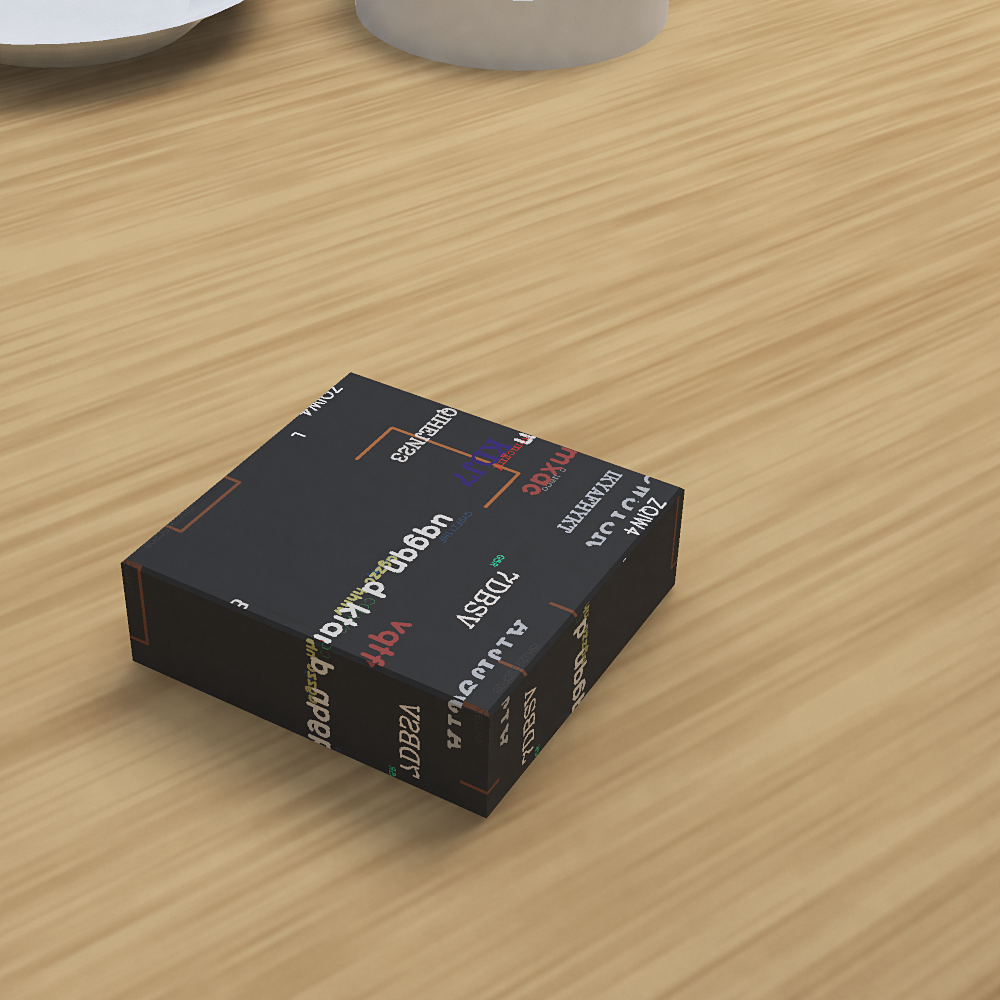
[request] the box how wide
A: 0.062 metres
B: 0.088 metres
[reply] B
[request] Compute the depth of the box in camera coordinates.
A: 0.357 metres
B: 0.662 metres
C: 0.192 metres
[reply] A
